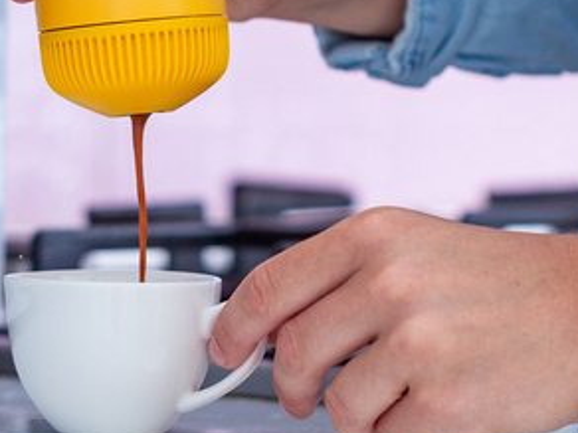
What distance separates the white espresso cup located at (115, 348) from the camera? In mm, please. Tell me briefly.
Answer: The white espresso cup located at (115, 348) has a depth from the camera of 689 mm.
